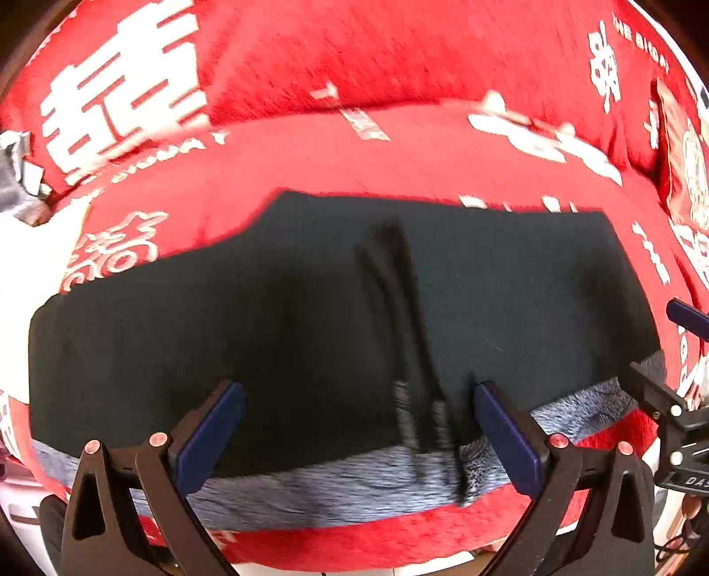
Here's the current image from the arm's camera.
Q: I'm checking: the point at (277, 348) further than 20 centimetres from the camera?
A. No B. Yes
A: A.
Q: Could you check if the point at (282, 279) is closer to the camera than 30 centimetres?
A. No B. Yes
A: B.
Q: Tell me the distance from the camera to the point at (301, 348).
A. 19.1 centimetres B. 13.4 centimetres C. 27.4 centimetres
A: B.
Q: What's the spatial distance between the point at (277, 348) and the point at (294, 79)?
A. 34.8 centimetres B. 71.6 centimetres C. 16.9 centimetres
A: A.
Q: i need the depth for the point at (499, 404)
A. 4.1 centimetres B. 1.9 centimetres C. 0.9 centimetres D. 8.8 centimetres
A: D.
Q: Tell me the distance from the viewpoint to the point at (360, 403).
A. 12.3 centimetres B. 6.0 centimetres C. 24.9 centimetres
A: A.
